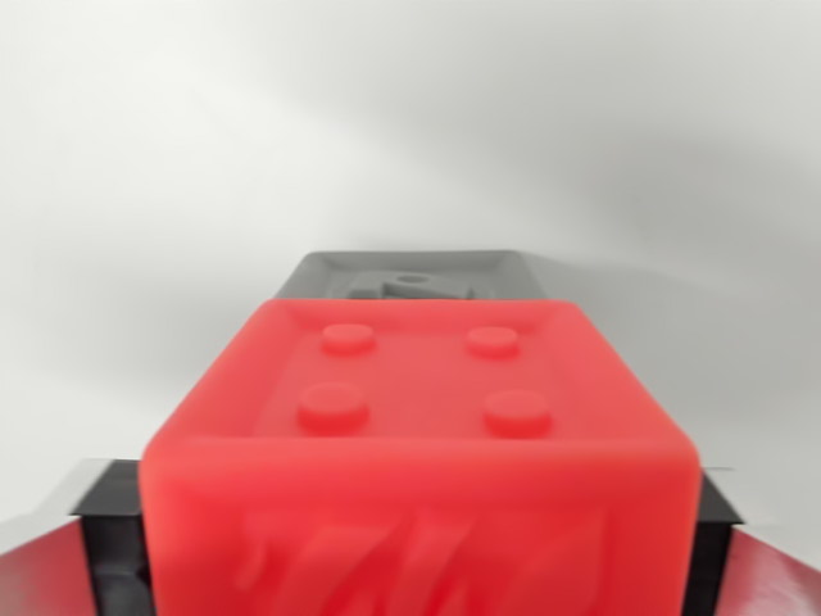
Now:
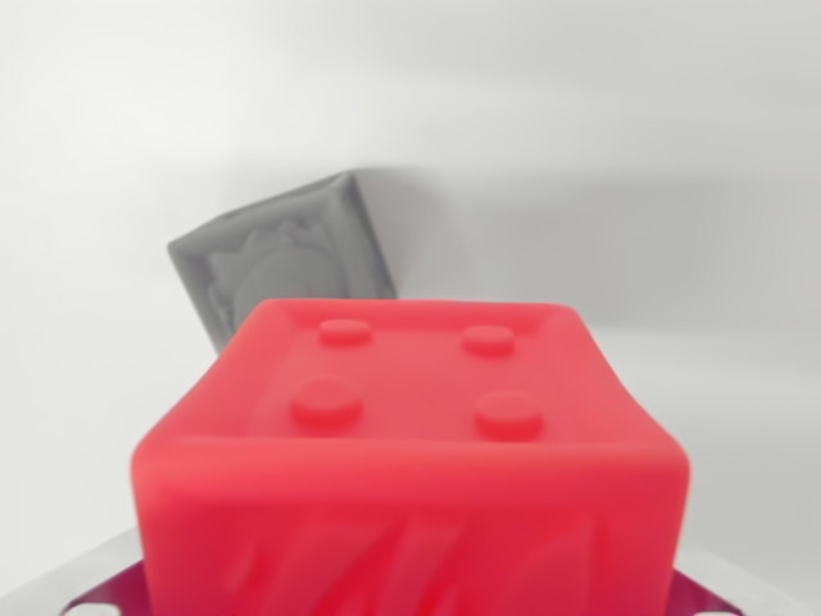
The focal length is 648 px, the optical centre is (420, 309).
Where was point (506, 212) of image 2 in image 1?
[707, 374]
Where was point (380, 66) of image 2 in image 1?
[621, 123]
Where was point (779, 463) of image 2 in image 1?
out of view
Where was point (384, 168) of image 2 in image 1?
[567, 263]
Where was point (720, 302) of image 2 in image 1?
out of view
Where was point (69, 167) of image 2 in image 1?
[112, 110]
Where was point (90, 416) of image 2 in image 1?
[19, 462]
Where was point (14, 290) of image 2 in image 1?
out of view
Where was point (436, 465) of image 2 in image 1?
moved
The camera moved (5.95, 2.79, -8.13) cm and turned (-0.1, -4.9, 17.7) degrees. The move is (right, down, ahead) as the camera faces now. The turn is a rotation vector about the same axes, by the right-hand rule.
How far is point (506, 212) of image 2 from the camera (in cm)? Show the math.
In image 1: (707, 374)
Lens distortion: small
With the camera's turn undone = (707, 374) rotated by (0.1, 4.9, -17.7) degrees = (782, 273)
Parallax in x = 782 − 506 = 276 px
Pixels from centre = 782 − 420 = 362 px
Depth = (focal length × move right − pixels from centre × move ahead) / parallax = (648 × 5.95 − 362 × (-8.13)) / 276 = (3855.6 − (-2943.06)) / 276 = 6798.66 / 276 = 24.6 cm
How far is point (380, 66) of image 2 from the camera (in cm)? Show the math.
In image 1: (621, 123)
Lens distortion: small
With the camera's turn undone = (621, 123) rotated by (0.1, 4.9, -17.7) degrees = (614, 54)
Parallax in x = 614 − 380 = 234 px
Pixels from centre = 614 − 420 = 194 px
Depth = (focal length × move right − pixels from centre × move ahead) / parallax = (648 × 5.95 − 194 × (-8.13)) / 234 = (3855.6 − (-1577.22)) / 234 = 5432.82 / 234 = 23.2 cm
